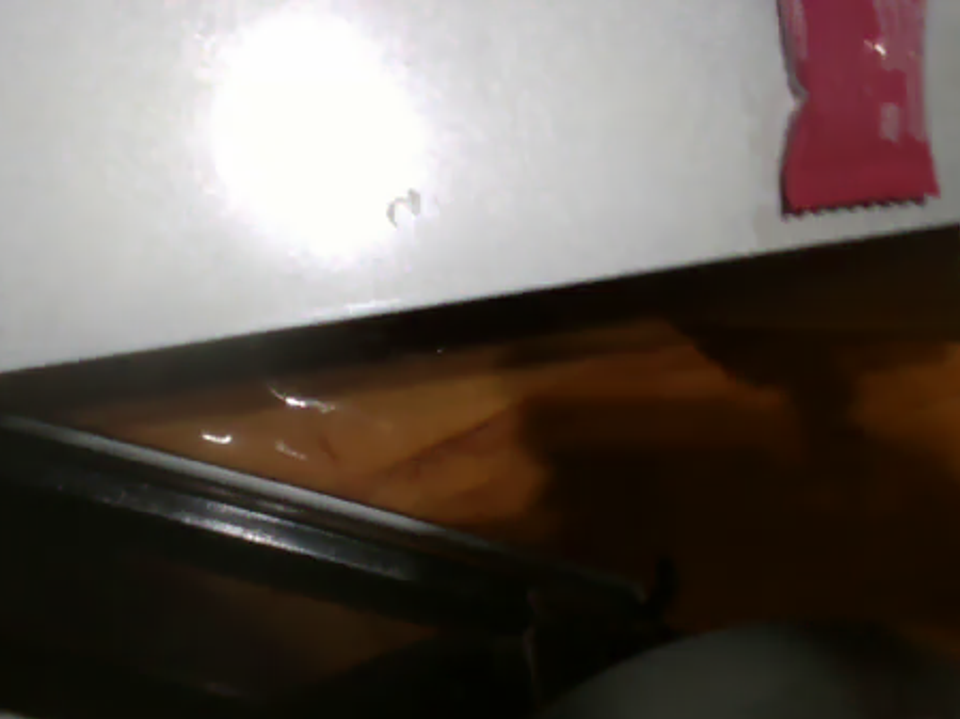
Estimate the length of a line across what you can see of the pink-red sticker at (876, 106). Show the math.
Real span ~ 2.1 cm
Edges: (796, 108), (924, 105)
Span in pixels = sqrt((924 - 796)**2 + (108 - 105)**2) = 128 px
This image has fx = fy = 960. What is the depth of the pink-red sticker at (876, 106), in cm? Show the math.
Depth = focal length * real span / span in pixels = 960 * 2.1 / 128 = 15.8 cm
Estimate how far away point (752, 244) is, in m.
0.175
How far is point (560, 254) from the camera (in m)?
0.176
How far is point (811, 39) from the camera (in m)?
0.165
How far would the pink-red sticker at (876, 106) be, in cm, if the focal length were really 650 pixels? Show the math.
Depth = focal length * real span / span in pixels = 650 * 2.1 / 128 = 10.7 cm
